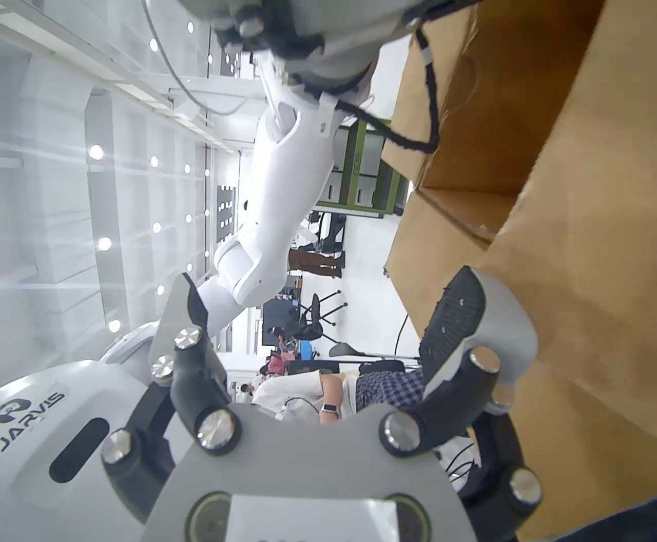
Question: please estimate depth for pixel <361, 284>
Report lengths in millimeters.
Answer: Pixel <361, 284> sits about 2735 millimeters away.

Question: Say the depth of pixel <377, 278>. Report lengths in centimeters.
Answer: It's 232.0 centimeters away.

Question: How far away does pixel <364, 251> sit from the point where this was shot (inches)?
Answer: Estimated at 107.4 inches.

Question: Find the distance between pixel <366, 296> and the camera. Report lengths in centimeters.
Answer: 255.8 centimeters, roughly.

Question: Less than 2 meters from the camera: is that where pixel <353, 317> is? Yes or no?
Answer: No.

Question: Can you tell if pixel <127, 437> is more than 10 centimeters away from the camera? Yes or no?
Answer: No.

